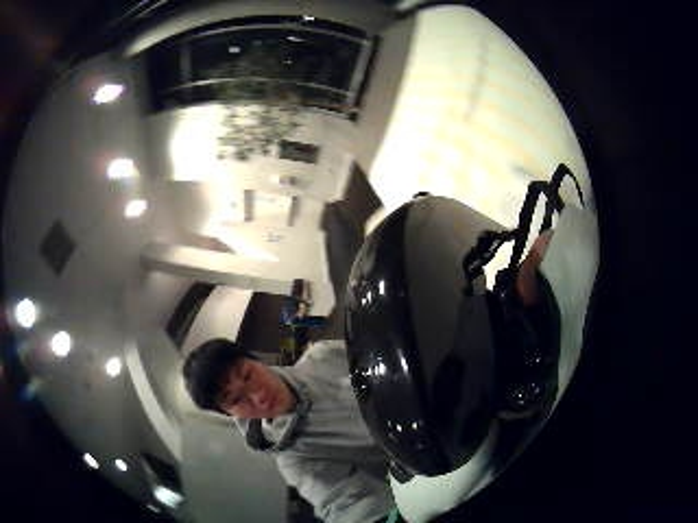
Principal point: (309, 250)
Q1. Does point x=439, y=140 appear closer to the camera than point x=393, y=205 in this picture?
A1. Yes

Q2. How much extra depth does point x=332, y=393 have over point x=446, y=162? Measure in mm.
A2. 106 mm

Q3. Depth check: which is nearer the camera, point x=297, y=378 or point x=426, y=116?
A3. Point x=426, y=116

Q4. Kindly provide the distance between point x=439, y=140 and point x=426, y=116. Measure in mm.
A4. 105 mm

